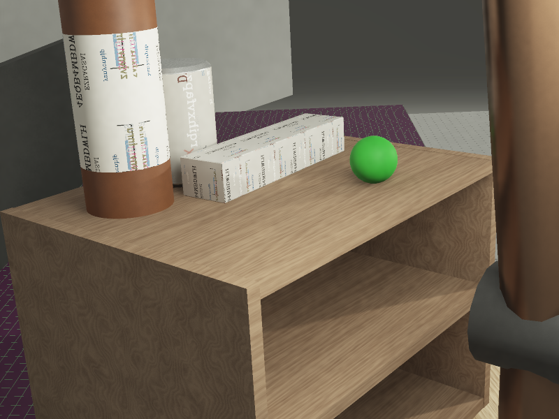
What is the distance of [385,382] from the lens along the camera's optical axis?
2.914ft

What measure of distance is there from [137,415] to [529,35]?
41.2 cm

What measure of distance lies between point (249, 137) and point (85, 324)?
0.230 meters

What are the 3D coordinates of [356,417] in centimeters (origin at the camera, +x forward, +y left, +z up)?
(82.5, -8.1, -21.9)

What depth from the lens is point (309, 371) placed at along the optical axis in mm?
663

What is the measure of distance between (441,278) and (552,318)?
0.260 m

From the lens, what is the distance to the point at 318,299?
793mm

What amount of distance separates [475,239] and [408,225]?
7.9 cm

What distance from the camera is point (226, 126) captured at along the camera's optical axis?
7.330 ft

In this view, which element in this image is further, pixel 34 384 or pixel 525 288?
pixel 34 384

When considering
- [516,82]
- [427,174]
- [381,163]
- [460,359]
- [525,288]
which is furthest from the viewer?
[460,359]

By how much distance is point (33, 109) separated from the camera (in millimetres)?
1472

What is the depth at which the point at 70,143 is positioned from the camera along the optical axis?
167.9 cm

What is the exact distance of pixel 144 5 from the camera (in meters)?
0.616

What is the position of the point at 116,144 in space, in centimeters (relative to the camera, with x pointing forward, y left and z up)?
(63.2, 13.1, 5.2)

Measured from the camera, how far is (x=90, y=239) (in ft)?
1.991

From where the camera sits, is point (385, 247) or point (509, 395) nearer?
point (509, 395)
